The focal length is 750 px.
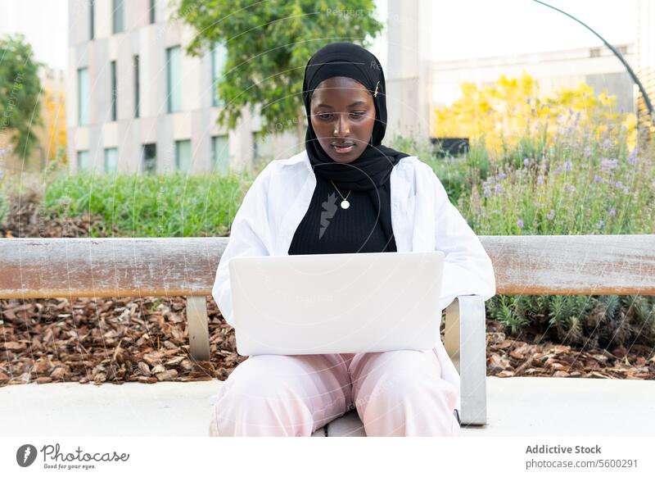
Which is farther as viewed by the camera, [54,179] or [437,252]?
[54,179]

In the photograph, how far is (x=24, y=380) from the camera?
247 centimetres

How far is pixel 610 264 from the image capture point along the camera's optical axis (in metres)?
1.91

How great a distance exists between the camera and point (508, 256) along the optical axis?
1.97 metres

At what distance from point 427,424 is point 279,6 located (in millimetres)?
2250

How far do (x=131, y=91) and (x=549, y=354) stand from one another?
3.03 m

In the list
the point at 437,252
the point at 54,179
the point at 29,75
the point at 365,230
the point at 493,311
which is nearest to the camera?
the point at 437,252

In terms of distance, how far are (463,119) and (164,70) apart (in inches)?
74.2

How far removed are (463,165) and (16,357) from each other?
72.2 inches

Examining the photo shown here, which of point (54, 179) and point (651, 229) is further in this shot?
point (54, 179)

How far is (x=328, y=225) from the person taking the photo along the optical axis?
1665 mm

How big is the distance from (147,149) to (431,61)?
11.3ft

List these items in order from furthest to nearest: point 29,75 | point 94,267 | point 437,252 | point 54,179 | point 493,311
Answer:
point 54,179
point 29,75
point 493,311
point 94,267
point 437,252

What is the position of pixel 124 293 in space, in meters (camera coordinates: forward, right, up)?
(2.06, -0.56, -0.15)

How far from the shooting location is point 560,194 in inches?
102

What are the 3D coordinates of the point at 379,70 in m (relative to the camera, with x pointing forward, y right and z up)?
(1.63, 0.11, 0.37)

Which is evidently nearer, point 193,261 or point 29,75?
point 193,261

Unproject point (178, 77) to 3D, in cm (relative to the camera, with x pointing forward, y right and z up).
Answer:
(421, -84, 90)

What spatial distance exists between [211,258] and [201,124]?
439 cm

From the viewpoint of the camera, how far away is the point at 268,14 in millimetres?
3166

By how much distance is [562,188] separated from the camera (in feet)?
8.45

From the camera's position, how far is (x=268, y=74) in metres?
3.20

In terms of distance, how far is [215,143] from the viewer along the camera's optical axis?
18.9 ft
